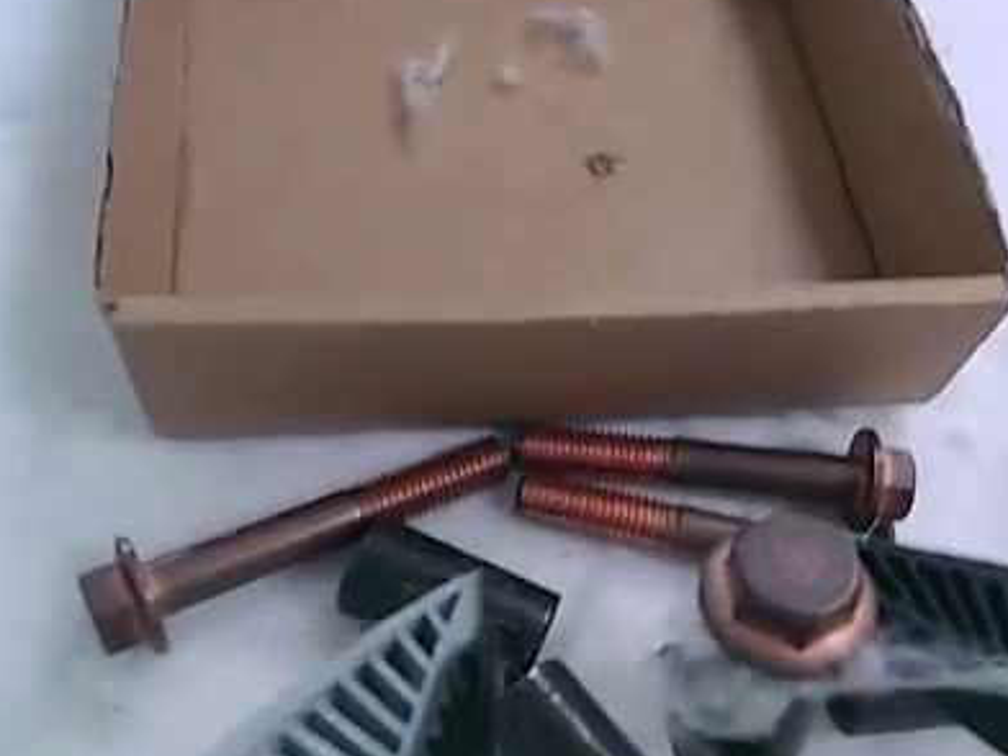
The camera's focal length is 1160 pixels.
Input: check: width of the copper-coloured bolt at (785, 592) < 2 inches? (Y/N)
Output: Y
